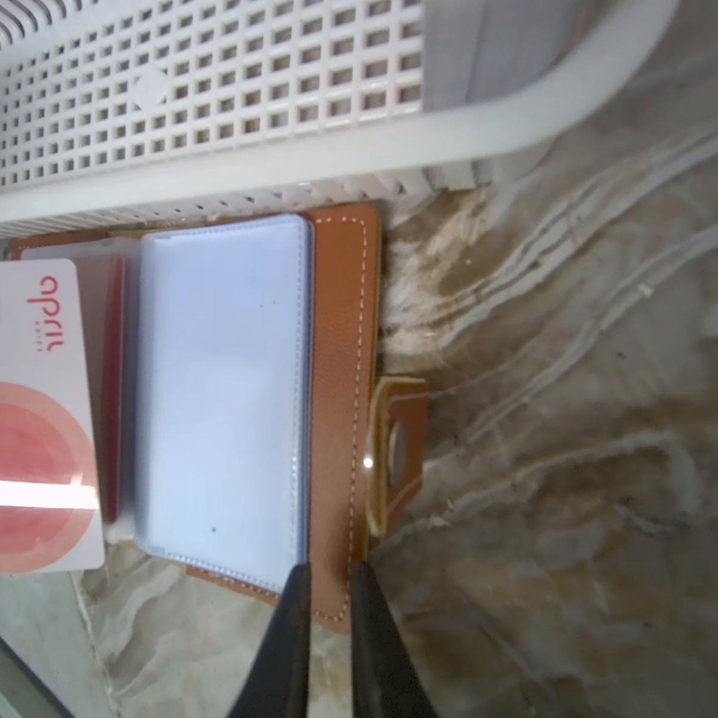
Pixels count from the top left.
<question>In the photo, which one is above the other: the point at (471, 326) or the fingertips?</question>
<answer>the point at (471, 326)</answer>
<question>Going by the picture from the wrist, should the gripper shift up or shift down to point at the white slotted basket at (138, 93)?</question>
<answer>up</answer>
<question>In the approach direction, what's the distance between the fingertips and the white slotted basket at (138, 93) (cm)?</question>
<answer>10.4 centimetres</answer>
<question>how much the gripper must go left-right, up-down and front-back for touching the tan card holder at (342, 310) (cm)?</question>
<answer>0.4 centimetres right, 5.0 centimetres up and 3.6 centimetres forward</answer>
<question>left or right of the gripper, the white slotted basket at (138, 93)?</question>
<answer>left</answer>
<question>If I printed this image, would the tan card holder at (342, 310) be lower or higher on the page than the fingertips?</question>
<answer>higher</answer>
